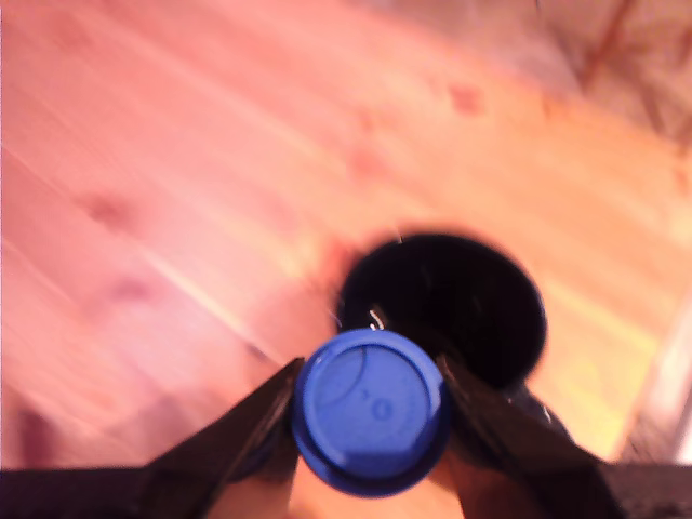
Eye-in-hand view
The coffee capsule located at (371, 411) sits 0.11 meters from the camera.
Pixel (558, 20) sits 0.44 meters from the camera.
The round black well located at (444, 308) sits 0.24 meters from the camera.
